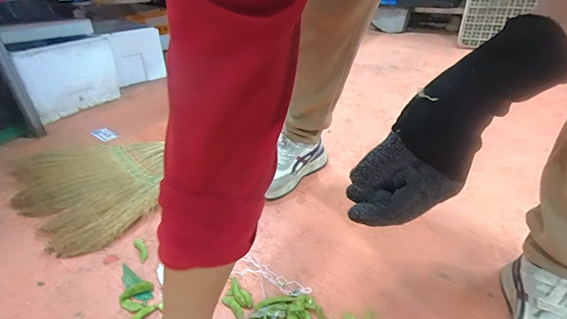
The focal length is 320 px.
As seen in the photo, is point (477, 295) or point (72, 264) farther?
point (72, 264)

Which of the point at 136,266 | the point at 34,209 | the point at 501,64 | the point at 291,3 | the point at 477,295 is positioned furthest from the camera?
the point at 34,209

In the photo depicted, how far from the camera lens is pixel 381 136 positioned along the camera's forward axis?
95.7 cm

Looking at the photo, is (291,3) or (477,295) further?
(477,295)

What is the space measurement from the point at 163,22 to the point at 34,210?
1623mm

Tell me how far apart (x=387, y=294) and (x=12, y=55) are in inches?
55.30

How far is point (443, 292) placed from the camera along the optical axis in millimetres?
536

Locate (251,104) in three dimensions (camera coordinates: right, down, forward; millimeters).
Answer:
(-21, -35, 210)

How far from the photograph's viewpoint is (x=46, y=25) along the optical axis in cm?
134.4

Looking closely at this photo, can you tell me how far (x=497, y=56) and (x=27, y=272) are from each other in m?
0.789

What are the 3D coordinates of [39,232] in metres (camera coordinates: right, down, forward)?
(-0.518, 0.156, 0.687)

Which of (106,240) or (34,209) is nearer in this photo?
(106,240)

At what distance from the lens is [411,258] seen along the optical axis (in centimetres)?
59.1

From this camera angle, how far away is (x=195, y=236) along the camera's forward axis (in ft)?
0.806

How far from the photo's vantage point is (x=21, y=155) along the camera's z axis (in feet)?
3.325

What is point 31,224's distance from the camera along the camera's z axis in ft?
2.376

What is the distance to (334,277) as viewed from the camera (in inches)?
22.08

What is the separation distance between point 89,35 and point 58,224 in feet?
3.438

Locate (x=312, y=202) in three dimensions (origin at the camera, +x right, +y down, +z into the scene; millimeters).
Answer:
(66, 97, 739)

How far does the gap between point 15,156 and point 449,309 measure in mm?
1240

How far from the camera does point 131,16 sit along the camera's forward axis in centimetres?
223.9

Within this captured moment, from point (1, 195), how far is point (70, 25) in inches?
33.67

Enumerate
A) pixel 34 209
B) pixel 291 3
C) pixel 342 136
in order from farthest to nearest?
pixel 342 136, pixel 34 209, pixel 291 3
